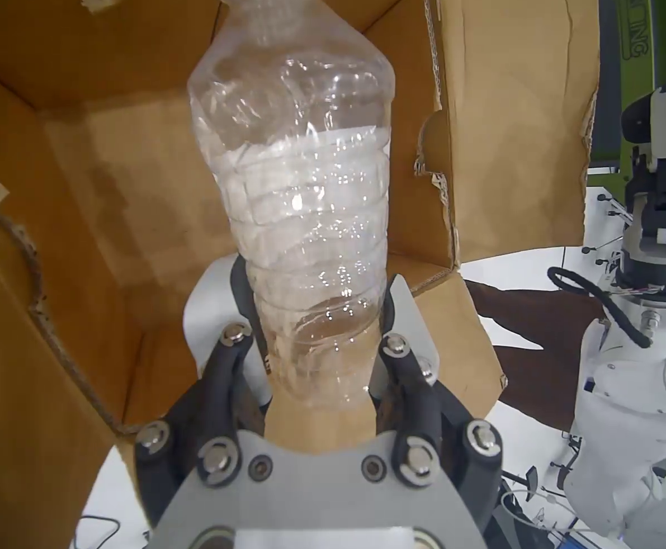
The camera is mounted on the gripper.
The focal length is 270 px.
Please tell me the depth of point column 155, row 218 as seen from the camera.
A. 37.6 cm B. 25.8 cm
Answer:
B. 25.8 cm
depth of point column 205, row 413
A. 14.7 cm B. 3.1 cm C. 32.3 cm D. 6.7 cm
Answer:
D. 6.7 cm
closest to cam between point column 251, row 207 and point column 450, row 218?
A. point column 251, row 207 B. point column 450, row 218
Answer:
A. point column 251, row 207
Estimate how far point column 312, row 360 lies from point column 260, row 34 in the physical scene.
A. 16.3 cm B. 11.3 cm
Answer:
B. 11.3 cm
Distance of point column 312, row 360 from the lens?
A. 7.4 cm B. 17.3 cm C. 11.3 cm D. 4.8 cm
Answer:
C. 11.3 cm
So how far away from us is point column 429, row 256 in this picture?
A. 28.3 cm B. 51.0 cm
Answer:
A. 28.3 cm
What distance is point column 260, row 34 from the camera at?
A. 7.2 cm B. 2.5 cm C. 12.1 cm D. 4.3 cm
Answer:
A. 7.2 cm
